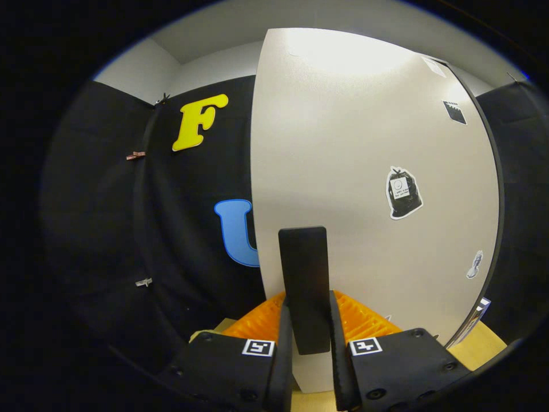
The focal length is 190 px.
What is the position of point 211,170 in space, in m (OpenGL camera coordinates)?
(-0.246, 0.156, -0.687)

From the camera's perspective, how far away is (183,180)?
2.303 feet

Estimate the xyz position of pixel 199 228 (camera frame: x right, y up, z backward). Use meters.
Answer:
(-0.300, -0.096, -0.694)

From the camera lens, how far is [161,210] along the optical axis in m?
0.703

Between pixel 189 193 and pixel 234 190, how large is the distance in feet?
0.660

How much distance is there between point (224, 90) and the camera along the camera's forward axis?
69.8 centimetres

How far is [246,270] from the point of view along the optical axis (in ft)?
2.191

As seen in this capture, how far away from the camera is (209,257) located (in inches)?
27.03

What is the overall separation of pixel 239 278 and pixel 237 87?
3.059 feet

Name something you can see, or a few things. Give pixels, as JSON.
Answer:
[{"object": "white shoe cabinet door", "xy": [354, 149]}, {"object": "black flat upright handle", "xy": [303, 274]}]

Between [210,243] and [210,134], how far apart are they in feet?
1.621

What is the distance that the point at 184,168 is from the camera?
70.3 centimetres

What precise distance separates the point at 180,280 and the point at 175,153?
622 mm

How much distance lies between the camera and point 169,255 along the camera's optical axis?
27.64 inches

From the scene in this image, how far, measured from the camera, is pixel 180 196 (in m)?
0.704
